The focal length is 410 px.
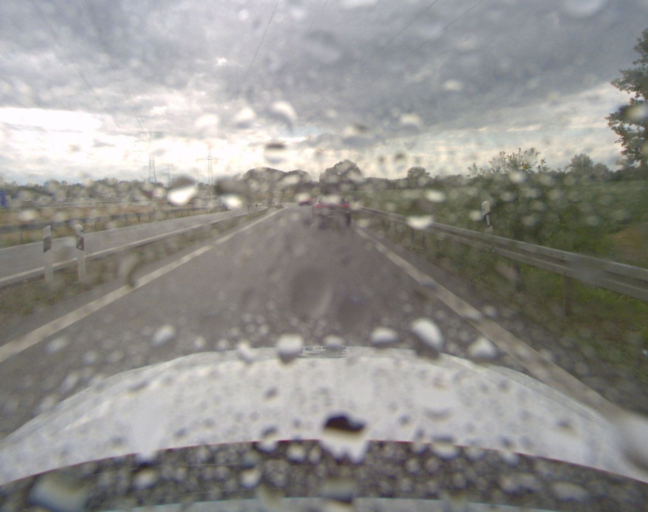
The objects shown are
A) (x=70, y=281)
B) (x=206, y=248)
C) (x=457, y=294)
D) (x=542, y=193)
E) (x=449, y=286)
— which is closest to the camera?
(x=457, y=294)

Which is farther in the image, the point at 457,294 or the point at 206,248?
the point at 206,248

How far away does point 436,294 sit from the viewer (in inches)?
246

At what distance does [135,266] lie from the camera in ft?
28.9

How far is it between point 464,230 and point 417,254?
2.45 m

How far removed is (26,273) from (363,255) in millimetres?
7363

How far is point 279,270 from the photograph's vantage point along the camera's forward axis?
8.22 meters

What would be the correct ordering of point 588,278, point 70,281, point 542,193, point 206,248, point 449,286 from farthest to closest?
point 542,193 → point 206,248 → point 70,281 → point 449,286 → point 588,278

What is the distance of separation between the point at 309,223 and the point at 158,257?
797 centimetres

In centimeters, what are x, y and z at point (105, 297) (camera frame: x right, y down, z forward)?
(-332, 60, 621)

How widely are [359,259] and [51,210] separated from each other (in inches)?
251

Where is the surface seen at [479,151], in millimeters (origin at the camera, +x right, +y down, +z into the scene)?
(2792, -1871, 7282)

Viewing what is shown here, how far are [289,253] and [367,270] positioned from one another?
3087mm

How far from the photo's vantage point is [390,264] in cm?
897

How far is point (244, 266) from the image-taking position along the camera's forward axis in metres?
8.74

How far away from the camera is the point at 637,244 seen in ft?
85.2

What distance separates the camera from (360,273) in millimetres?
7881

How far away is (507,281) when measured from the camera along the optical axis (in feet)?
21.6

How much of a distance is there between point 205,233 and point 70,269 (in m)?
9.48

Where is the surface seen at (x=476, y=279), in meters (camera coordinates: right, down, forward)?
(2.53, 0.35, 7.10)

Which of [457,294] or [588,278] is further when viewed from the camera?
[457,294]

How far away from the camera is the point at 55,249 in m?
7.29
